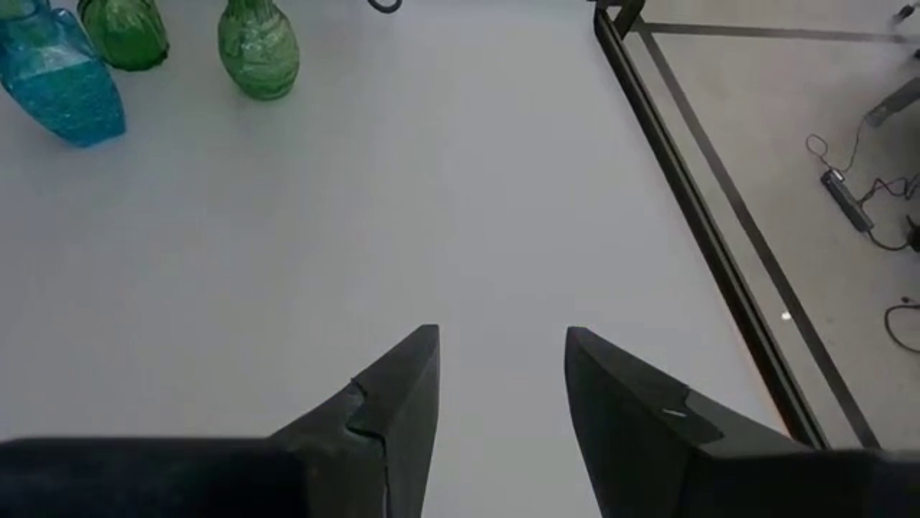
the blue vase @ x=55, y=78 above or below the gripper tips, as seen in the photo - above
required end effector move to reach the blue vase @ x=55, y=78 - 32.4 centimetres left / 6.3 centimetres up / 28.4 centimetres forward
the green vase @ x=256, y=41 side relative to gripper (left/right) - left
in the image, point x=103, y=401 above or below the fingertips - below
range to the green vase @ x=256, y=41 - 43.0 centimetres
